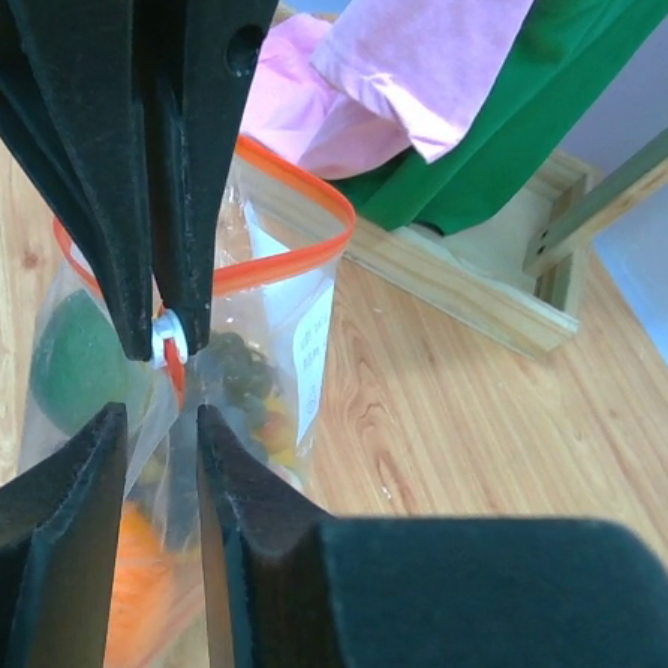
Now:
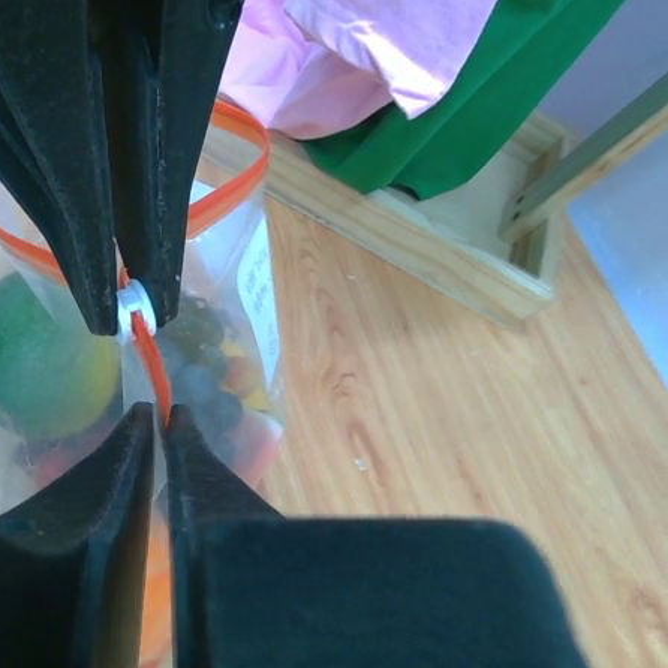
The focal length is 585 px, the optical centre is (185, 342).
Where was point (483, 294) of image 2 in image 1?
[508, 326]
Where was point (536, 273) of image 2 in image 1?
[562, 306]
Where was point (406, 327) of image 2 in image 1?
[432, 359]
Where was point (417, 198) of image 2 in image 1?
[441, 233]
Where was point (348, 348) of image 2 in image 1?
[374, 378]
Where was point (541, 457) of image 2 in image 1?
[571, 489]
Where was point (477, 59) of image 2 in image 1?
[492, 105]
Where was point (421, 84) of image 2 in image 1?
[438, 131]
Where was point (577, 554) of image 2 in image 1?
hidden
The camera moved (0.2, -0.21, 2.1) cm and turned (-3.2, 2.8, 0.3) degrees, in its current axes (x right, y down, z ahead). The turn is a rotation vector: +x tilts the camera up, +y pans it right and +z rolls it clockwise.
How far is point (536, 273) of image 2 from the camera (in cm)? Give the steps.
Match in image 1: (562, 306)
Lens distortion: small
With the camera's turn undone = (562, 306) rotated by (3.2, -2.8, -0.3) degrees = (524, 273)
Disparity in x = 524 − 536 = -12 px
Pixels from centre = 524 − 185 = 339 px
Depth = (focal length × move right − pixels from centre × move ahead) / disparity = (585 × 0.2 − 339 × 2.1) / (-12) = (117 − 711.9) / (-12) = -594.9 / (-12) = 49.6 cm
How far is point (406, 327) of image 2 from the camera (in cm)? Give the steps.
Match in image 1: (432, 359)
Lens distortion: small
With the camera's turn undone = (432, 359) rotated by (3.2, -2.8, -0.3) degrees = (399, 325)
Disparity in x = 399 − 406 = -7 px, too small to triangulate
Depth by eye ≈ 49.4 cm
